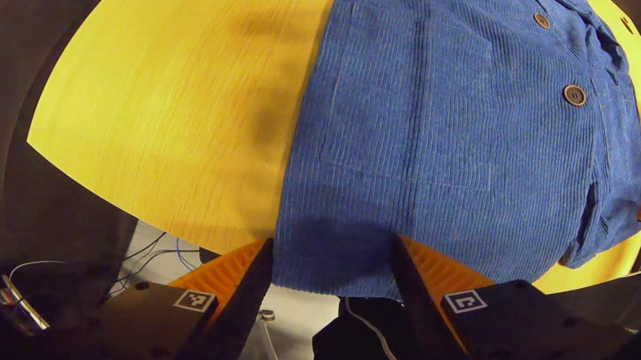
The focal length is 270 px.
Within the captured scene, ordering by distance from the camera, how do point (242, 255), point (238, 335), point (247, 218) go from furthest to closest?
point (247, 218) → point (242, 255) → point (238, 335)

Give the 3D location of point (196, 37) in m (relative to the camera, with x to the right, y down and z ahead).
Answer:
(-0.108, -0.134, 0.172)

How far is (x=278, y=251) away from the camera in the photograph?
15.6 centimetres

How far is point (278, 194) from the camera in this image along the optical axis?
0.163m

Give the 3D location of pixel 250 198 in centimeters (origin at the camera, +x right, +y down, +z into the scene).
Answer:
(-4.5, 1.4, 16.5)

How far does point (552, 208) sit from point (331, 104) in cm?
19.0

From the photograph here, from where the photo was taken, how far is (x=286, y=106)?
0.539ft

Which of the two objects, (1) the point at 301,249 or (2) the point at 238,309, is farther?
(1) the point at 301,249

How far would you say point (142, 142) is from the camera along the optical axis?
0.172 metres

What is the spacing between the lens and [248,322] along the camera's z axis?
10.3 cm

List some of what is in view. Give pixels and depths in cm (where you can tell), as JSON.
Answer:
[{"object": "round yellow wooden table", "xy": [175, 99], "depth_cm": 17.1}, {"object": "blue corduroy shirt", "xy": [462, 115], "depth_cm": 15.1}, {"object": "person", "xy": [371, 351]}]

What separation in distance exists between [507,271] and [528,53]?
200 millimetres

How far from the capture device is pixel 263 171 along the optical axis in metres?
0.164

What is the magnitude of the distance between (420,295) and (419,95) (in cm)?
13.4

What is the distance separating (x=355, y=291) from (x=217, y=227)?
10.3 cm

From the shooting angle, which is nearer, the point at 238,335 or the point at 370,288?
the point at 238,335

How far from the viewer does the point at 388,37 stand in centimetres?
15.5

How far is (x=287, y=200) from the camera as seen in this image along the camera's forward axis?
157mm
